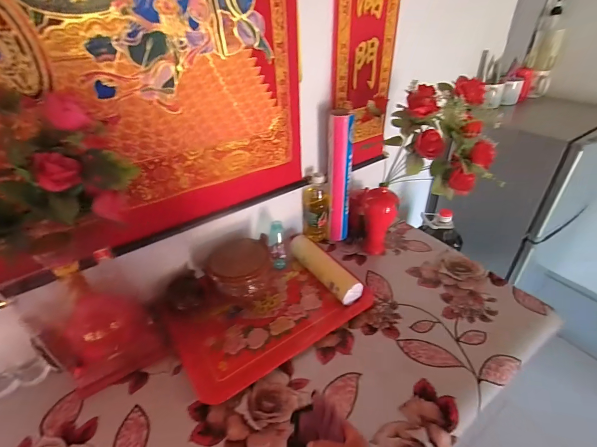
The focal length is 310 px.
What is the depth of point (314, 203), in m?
0.870
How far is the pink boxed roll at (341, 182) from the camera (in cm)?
85.7
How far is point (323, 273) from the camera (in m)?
0.785
